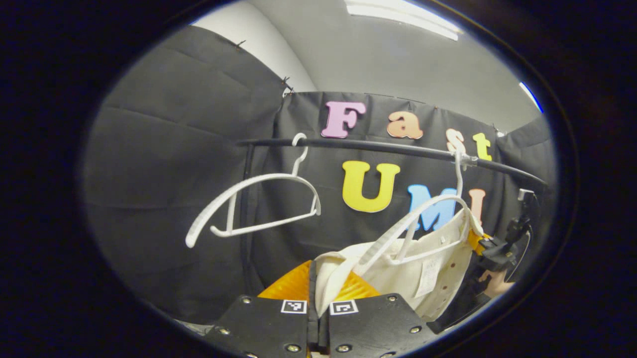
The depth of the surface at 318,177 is 37 inches.
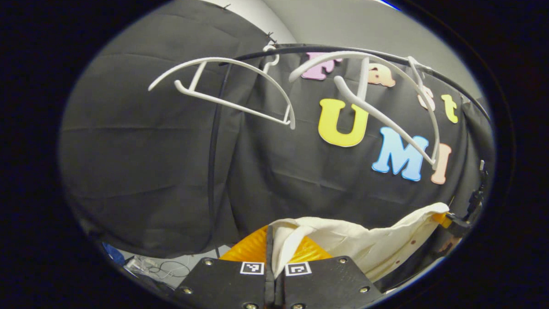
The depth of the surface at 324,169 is 32 inches.
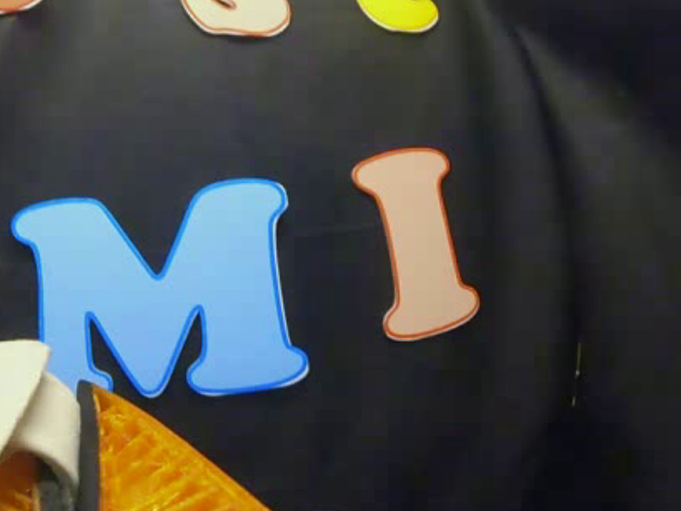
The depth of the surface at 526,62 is 36 inches.
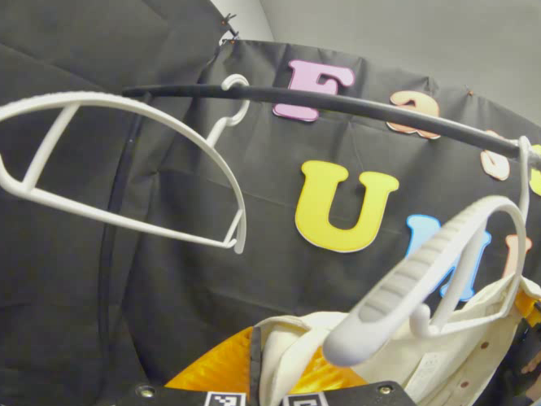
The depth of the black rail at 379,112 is 8 inches.
